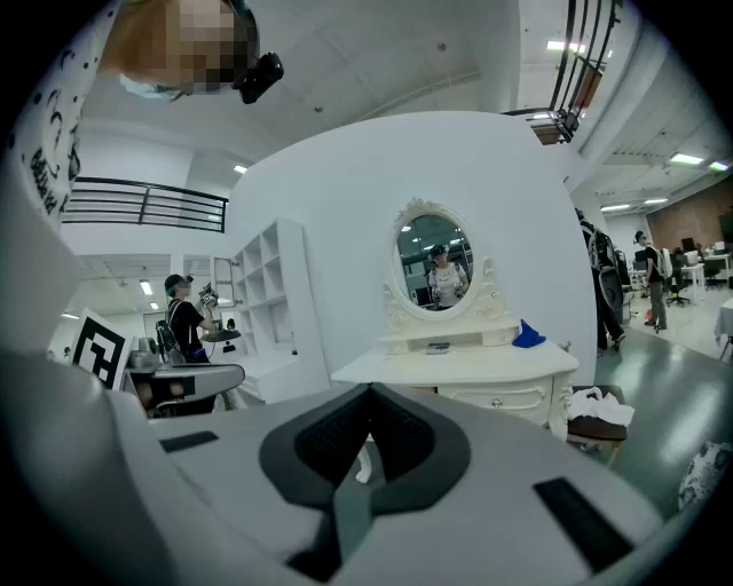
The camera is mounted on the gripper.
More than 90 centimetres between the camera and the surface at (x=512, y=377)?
Nope.
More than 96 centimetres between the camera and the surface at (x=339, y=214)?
Yep.
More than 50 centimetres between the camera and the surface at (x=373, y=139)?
Yep.
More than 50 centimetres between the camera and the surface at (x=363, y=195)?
Yep.
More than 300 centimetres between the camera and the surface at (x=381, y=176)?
Nope.
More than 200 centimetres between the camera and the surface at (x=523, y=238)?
Nope.
